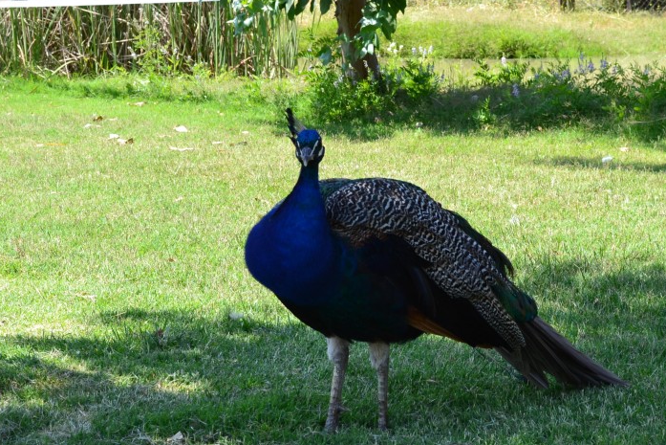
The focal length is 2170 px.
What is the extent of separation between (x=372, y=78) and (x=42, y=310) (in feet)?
32.5

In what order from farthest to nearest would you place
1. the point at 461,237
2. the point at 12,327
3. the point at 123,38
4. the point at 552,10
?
the point at 552,10, the point at 123,38, the point at 12,327, the point at 461,237

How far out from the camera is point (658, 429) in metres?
7.98

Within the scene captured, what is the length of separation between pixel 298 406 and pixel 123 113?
566 inches

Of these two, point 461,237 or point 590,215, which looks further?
point 590,215

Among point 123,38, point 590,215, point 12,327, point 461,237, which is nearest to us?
point 461,237

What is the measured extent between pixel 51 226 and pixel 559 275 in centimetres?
364

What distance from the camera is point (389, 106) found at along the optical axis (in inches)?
805

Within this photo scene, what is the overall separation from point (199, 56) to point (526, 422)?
58.4 ft

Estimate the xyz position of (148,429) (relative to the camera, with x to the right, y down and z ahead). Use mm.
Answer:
(-687, 769, 8101)

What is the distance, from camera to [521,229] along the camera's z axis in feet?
42.6

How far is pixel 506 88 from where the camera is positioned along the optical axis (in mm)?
20609

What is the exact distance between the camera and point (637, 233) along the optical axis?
41.7ft

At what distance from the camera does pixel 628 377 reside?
29.6 feet

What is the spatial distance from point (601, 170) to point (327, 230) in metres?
8.95

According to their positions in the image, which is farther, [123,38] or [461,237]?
[123,38]

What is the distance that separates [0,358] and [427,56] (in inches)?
737

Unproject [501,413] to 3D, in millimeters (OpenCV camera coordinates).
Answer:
(655, 744, 8453)

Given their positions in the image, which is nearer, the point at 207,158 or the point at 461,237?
the point at 461,237

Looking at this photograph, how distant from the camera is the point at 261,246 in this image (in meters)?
7.34

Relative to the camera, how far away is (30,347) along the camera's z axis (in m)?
9.77

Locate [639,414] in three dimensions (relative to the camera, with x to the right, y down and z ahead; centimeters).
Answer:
(117, 73, 826)

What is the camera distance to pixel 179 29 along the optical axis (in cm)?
2571
